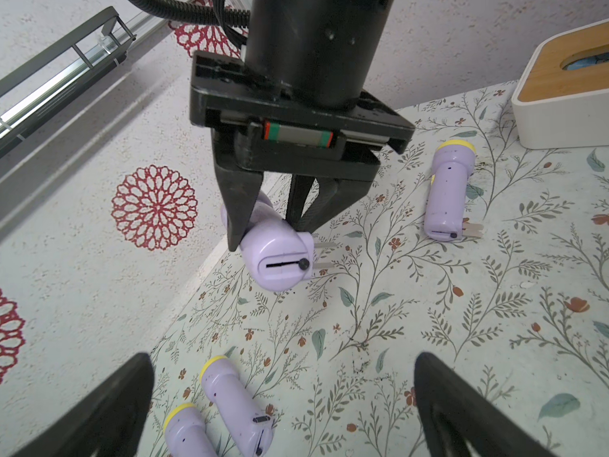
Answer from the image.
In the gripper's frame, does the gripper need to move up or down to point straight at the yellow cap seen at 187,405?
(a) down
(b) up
a
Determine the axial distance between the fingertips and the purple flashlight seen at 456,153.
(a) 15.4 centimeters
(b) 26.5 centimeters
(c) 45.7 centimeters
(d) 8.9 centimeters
b
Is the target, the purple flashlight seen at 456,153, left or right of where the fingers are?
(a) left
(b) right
b
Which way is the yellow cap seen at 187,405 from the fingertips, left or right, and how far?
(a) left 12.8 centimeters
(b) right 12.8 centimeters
a
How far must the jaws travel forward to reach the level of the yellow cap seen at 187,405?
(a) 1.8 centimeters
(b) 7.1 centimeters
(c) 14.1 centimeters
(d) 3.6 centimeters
c
